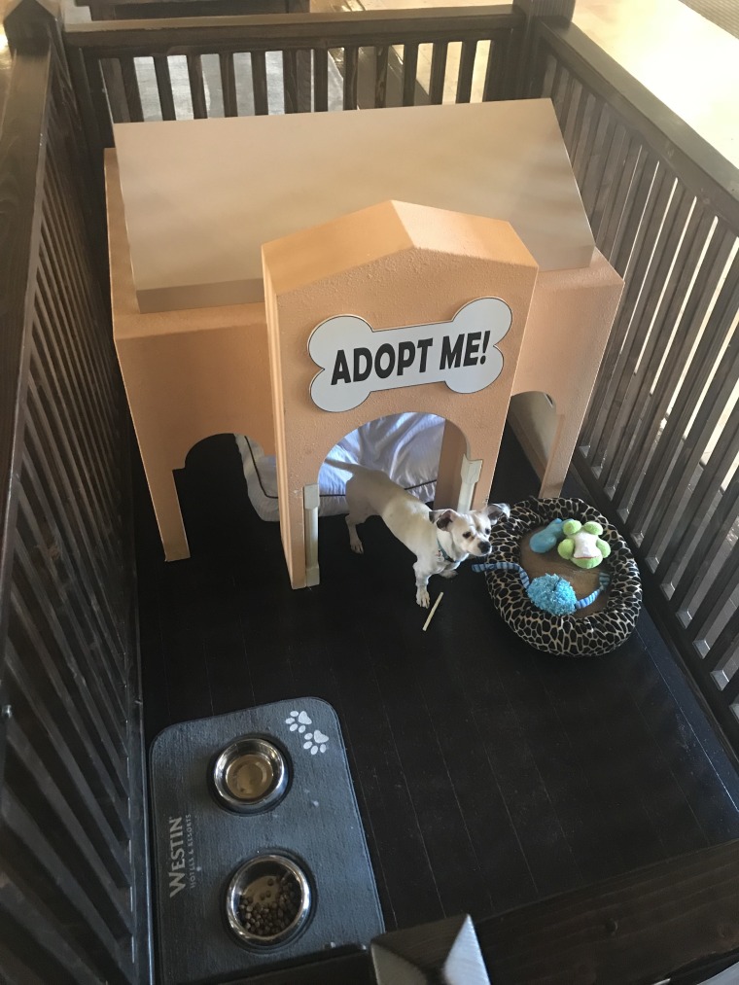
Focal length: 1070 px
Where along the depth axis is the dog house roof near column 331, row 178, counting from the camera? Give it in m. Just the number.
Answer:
2.224
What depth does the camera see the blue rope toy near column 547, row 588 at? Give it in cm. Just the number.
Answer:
233.7
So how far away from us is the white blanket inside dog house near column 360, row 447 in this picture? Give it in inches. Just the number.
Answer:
106.7
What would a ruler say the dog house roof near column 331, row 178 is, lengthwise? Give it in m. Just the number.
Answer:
0.928
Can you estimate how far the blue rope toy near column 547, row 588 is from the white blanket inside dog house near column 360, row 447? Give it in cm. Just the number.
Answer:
64.5
